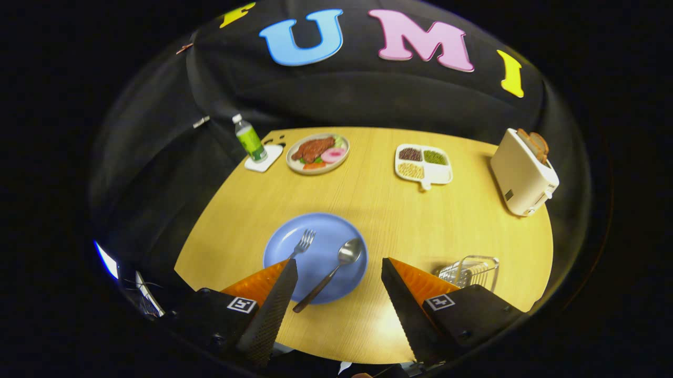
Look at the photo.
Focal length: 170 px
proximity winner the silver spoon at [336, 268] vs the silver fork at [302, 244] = silver spoon
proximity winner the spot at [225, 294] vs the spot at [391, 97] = spot at [225, 294]
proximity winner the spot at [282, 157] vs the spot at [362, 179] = spot at [362, 179]
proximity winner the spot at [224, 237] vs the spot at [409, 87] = spot at [224, 237]
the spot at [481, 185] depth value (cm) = 36
